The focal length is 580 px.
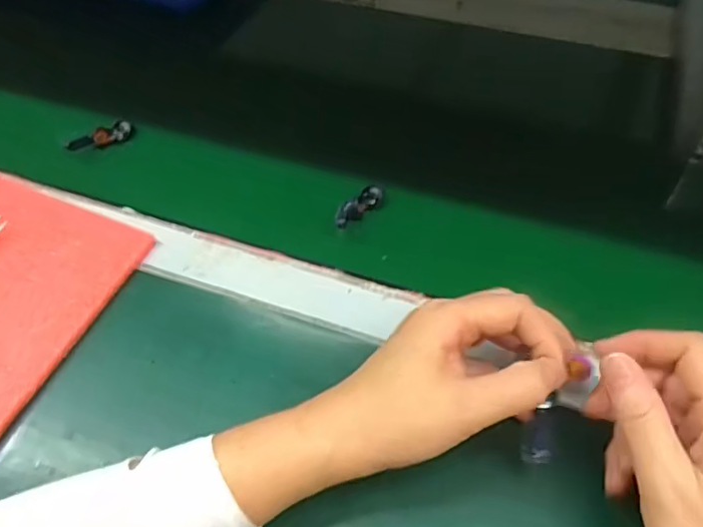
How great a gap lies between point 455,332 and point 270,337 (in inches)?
5.08

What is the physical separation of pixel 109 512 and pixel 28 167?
0.440m

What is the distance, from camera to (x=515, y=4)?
22.07 inches

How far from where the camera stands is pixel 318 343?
1.145 ft

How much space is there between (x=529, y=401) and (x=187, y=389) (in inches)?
7.64

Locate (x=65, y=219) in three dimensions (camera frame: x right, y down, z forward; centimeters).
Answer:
(-20.1, -3.1, 41.1)

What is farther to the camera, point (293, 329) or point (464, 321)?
point (293, 329)

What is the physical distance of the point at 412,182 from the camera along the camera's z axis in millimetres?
669

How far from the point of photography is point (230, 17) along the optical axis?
58.8 centimetres

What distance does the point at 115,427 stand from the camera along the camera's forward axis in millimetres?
329

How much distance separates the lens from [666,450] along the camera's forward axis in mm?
231

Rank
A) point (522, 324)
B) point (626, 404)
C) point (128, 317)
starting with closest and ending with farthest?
point (626, 404)
point (522, 324)
point (128, 317)

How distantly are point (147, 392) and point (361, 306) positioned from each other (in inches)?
5.35

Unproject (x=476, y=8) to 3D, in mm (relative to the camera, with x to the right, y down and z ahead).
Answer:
(122, -248, 561)

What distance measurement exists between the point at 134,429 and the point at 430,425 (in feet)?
0.577

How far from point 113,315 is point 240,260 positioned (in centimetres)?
8.5

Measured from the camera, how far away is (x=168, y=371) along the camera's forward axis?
0.345 metres

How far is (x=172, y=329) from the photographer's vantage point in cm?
35.8

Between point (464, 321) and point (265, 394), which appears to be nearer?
point (464, 321)

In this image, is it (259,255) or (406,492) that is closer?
(406,492)

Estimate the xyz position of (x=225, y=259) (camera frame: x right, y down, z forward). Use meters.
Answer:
(-0.084, -0.002, 0.388)

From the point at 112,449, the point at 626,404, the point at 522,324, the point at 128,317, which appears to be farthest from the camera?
the point at 128,317

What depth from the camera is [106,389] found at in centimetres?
34.0
